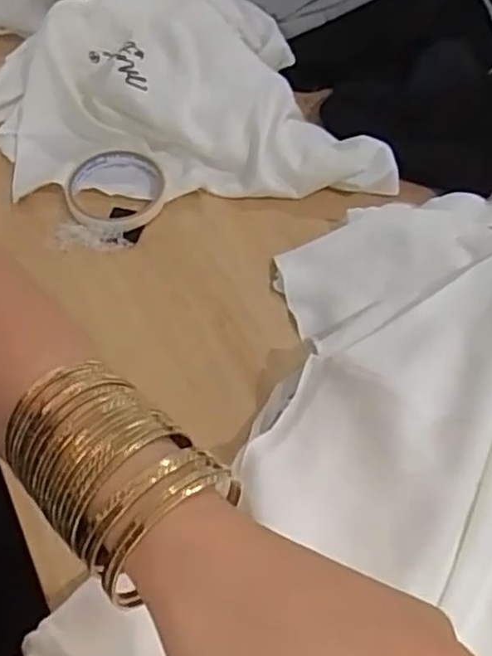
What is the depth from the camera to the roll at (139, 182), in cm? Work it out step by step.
Opposite edges: (64, 192), (165, 192)
Actual size across the line of sight: about 8.8 cm
Apparent size = 165 - 64 = 101 px
Focal length: about 660 px
Depth = focal length * actual size / apparent size = 660 * 8.8 / 101 = 57.5 cm
